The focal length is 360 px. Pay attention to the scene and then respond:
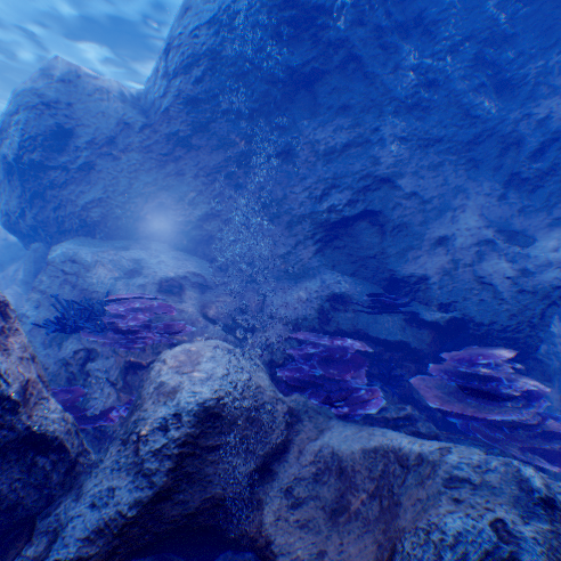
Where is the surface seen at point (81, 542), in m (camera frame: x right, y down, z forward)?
(-1.45, 1.91, 2.47)

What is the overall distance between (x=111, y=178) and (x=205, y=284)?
273cm

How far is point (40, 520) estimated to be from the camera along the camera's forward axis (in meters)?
2.79

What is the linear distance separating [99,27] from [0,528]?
51.1 feet

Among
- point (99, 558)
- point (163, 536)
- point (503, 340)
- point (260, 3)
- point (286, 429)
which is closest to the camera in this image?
point (99, 558)

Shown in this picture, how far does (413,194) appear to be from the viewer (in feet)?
22.5

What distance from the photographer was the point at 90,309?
5231 mm

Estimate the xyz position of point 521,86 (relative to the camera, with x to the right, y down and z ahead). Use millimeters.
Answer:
(4207, -3406, 6961)

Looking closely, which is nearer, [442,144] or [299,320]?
[299,320]

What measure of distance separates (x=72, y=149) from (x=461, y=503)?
26.1 feet

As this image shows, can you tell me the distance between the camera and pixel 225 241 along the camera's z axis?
7.33 metres

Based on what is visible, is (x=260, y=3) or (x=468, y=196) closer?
(x=260, y=3)

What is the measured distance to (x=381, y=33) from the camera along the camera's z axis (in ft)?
22.3

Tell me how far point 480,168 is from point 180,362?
6.43 meters

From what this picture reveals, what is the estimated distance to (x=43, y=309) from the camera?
564 cm

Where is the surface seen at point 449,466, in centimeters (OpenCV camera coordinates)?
(133, 149, 297)

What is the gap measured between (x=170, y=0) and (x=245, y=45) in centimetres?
772

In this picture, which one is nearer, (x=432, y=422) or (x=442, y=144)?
(x=432, y=422)

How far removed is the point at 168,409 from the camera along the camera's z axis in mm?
3147

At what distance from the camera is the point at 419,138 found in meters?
6.99

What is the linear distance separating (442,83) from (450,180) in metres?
1.75

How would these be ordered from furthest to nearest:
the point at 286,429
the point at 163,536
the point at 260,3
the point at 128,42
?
the point at 128,42
the point at 260,3
the point at 286,429
the point at 163,536

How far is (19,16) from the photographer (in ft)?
39.9
